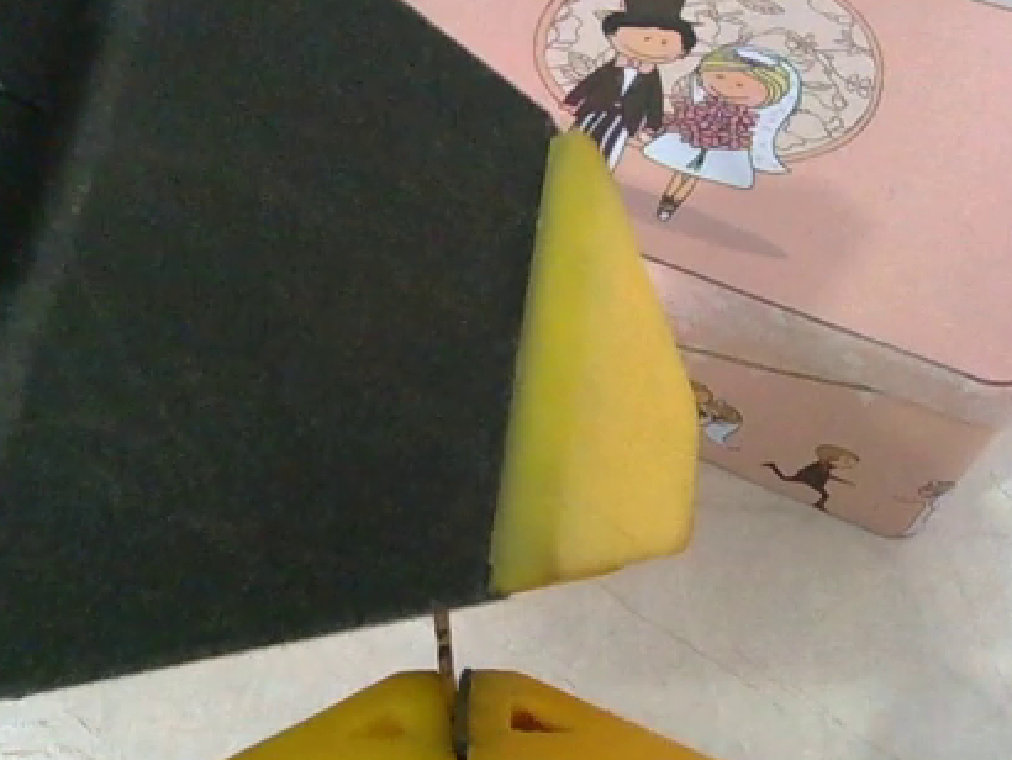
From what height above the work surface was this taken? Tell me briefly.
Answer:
The camera is 28.9 centimeters above the work surface.
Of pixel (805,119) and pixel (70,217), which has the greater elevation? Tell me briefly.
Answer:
The one that's higher is pixel (70,217).
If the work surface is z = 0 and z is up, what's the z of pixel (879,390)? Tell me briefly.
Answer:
Pixel (879,390) is 7.0 centimeters above the work surface.
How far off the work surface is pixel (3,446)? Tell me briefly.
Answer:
Pixel (3,446) is 24.4 centimeters above the work surface.
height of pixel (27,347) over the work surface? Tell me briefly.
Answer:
Pixel (27,347) is 24.6 centimeters above the work surface.
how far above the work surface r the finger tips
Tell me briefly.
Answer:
The tool tip's height over the work surface is 19.3 centimeters.
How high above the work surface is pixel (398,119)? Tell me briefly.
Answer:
Measured up from the work surface, pixel (398,119) is at 24.5 centimeters.
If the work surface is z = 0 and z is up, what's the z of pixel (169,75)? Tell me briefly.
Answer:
Measured up from the work surface, pixel (169,75) is at 25.1 centimeters.
